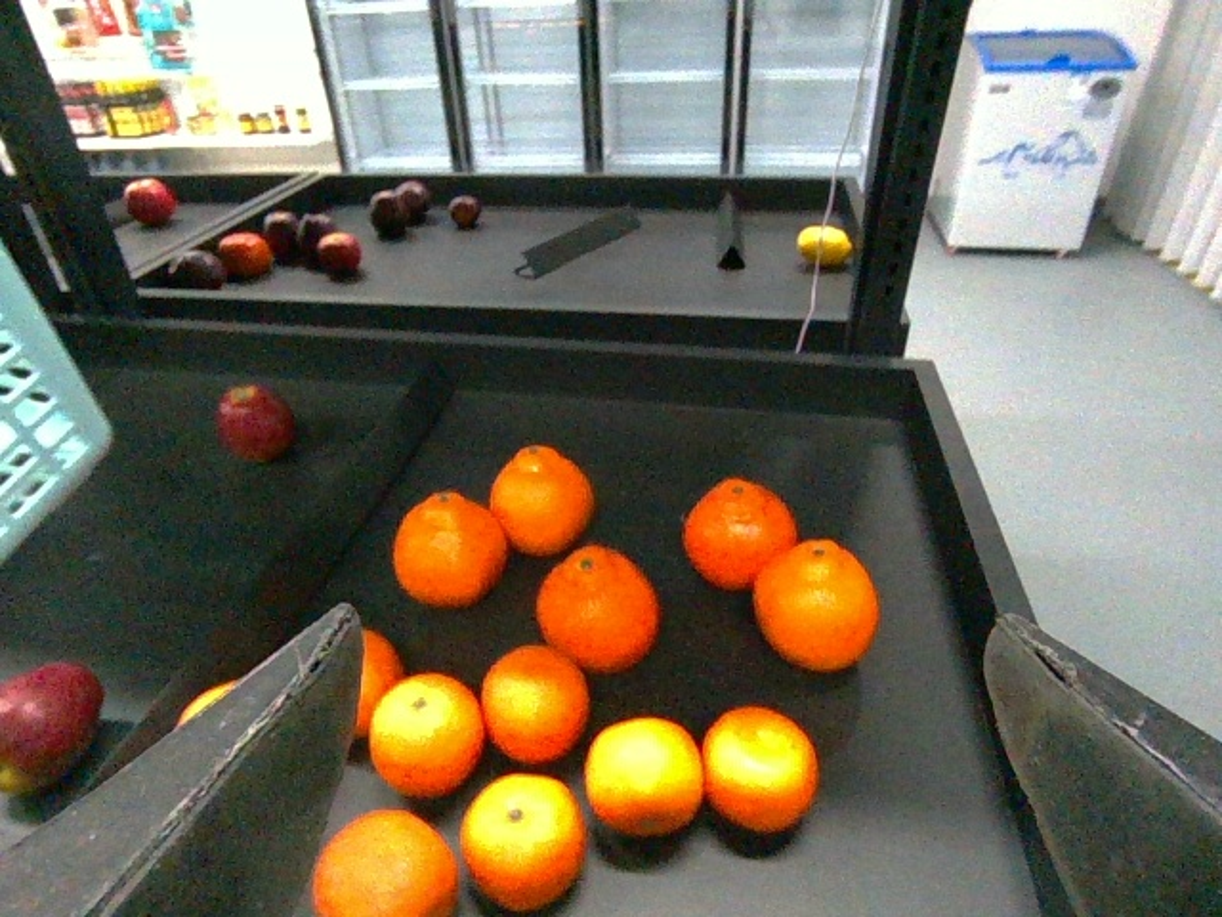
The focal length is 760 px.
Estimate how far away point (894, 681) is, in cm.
59.9
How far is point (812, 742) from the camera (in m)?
0.555
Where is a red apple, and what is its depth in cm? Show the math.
Pixel: (256, 421)
Endpoints: (255, 384), (255, 461)
Size in pixels = 461 - 384 = 77 px
True size ~ 9.4 cm
Distance = focal length * true size / size in pixels = 760 * 9.4 / 77 = 92.8 cm
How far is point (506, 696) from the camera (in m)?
0.530
